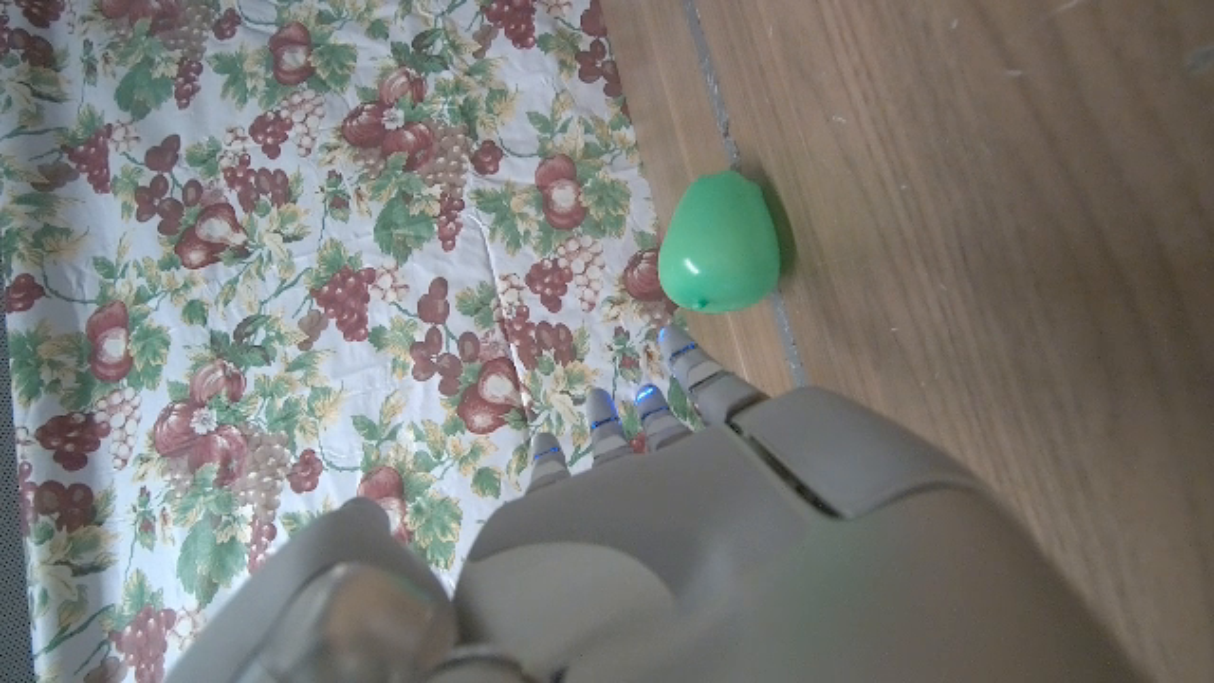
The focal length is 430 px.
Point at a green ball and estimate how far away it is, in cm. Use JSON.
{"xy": [717, 257], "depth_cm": 22.5}
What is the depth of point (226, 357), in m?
0.520
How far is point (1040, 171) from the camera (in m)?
0.107
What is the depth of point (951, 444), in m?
0.157
